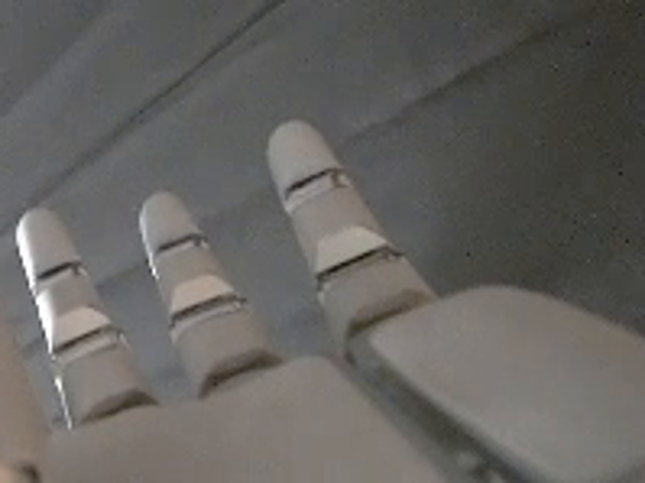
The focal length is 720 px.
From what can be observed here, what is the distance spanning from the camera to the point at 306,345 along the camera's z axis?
1.799ft

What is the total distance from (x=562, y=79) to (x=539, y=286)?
0.363ft

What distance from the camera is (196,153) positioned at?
55.0 centimetres

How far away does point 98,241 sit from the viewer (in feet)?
1.904

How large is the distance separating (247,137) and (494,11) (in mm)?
159

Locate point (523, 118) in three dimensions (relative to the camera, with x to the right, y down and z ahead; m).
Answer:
(0.105, -0.067, 0.502)

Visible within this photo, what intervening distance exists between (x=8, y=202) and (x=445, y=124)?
349 millimetres

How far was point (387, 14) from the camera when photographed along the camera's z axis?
0.509 metres

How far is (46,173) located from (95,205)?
0.181 feet

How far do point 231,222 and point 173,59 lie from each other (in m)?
0.120

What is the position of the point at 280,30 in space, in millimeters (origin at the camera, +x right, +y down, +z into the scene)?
(-30, -133, 524)

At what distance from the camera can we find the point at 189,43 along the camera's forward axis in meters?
0.539

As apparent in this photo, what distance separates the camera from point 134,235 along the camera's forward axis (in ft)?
1.870

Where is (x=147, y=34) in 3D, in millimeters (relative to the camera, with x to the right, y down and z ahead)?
(-128, -147, 546)

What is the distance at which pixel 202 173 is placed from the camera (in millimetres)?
551

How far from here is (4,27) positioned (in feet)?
1.901

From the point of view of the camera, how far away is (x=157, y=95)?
1.808ft
